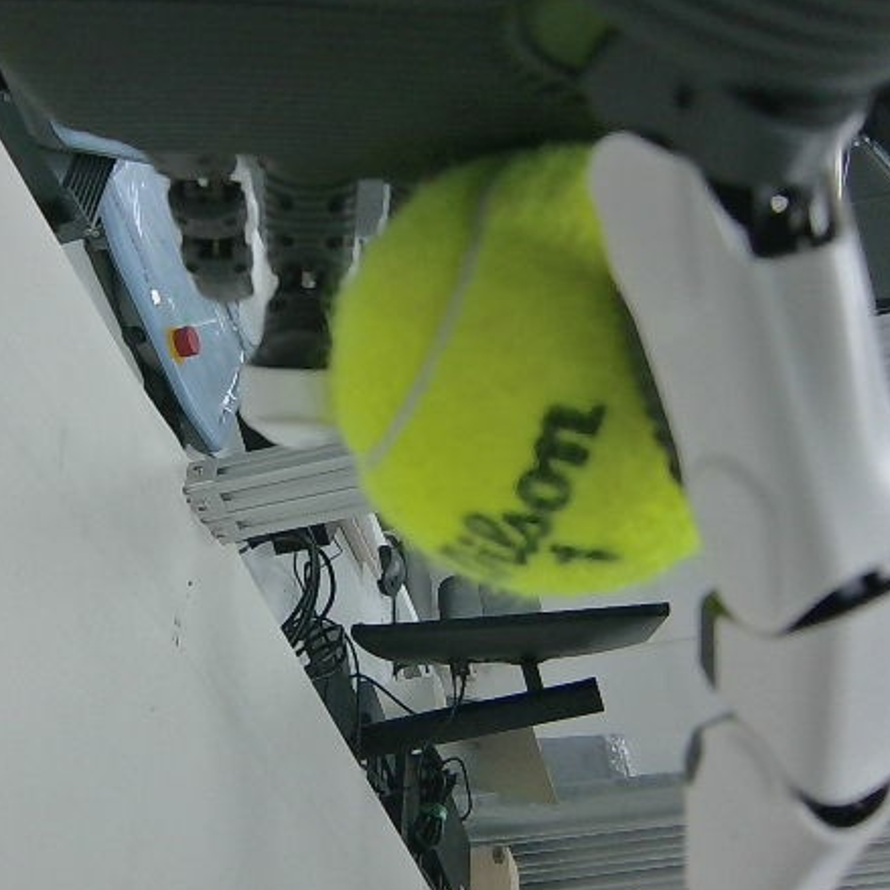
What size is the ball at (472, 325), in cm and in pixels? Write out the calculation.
Real size: about 4.0 cm
Edges: (432, 181), (547, 593)
Apparent size = sqrt((547 - 432)^2 + (593 - 181)^2) = 428 px
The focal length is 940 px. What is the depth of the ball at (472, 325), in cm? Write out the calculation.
Depth = focal length * real size / apparent size = 940 * 4.0 / 428 = 8.8 cm
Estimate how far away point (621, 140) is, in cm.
7.1
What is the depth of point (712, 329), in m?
0.071
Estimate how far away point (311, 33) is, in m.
0.072
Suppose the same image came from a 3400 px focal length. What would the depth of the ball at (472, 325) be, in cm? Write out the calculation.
Depth = focal length * real size / apparent size = 3400 * 4.0 / 428 = 31.8 cm
